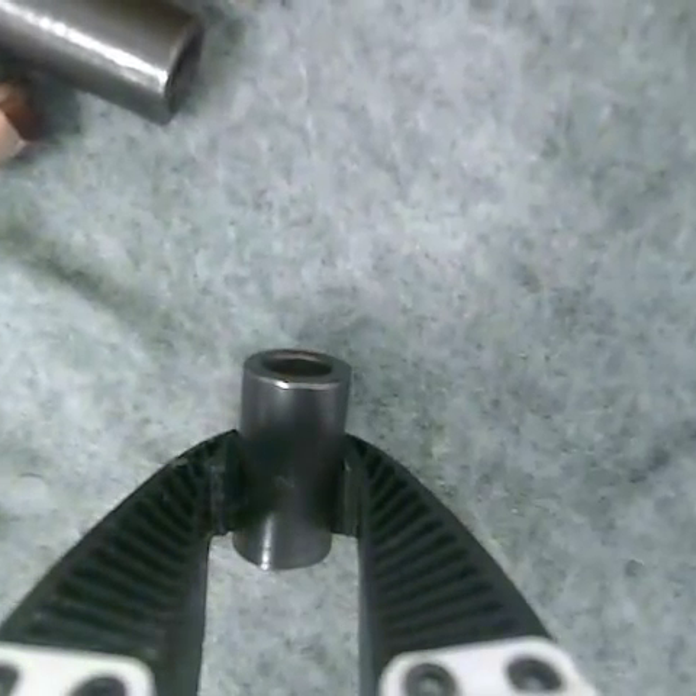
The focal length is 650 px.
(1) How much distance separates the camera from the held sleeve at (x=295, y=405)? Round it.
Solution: 11 cm
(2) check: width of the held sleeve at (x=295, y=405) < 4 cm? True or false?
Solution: true
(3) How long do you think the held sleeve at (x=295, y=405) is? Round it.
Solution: 4 cm
